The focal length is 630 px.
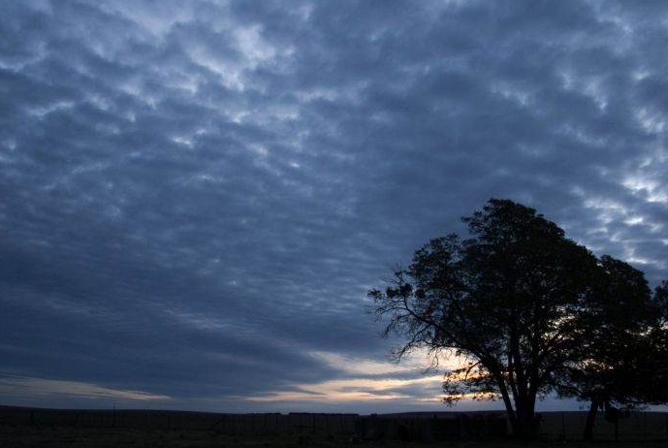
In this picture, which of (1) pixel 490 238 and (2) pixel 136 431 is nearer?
(1) pixel 490 238

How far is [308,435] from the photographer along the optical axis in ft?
154

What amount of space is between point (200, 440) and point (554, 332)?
80.0ft

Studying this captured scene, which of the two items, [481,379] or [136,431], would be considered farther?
[136,431]

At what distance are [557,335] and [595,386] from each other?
5.46m

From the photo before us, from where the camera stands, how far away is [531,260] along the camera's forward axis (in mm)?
37250

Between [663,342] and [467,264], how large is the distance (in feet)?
50.1

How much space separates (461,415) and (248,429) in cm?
3208

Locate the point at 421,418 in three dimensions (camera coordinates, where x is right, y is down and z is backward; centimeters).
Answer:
(570, 1271, -4089)

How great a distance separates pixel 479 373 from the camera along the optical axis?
38.9 metres

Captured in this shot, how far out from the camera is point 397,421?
39.8 metres

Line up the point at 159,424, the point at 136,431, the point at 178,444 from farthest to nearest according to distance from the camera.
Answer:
1. the point at 159,424
2. the point at 136,431
3. the point at 178,444

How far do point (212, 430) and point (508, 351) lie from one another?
1459 inches

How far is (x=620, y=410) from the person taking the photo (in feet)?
137

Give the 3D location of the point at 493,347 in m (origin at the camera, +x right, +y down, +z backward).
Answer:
(9.68, 7.49, -37.82)

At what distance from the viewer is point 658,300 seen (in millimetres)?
43917

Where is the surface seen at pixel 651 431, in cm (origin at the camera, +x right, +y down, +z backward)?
(2931, 1916, -5718)

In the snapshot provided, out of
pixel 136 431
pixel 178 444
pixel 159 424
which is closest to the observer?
pixel 178 444

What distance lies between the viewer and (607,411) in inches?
1638

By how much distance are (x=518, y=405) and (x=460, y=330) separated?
5761 mm

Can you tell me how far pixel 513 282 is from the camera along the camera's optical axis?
123ft

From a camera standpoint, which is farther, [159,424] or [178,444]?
[159,424]

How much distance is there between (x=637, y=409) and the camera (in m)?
42.6
